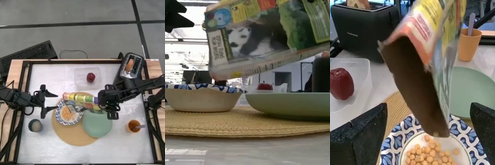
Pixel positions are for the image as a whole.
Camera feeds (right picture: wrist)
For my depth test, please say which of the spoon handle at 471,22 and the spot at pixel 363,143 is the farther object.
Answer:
the spoon handle at 471,22
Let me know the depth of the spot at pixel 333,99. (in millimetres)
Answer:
415mm
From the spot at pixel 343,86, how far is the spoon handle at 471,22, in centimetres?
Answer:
46.1cm
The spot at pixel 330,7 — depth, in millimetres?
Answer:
524mm
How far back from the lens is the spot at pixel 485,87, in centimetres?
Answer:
41.3cm
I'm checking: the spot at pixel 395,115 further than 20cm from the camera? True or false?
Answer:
true
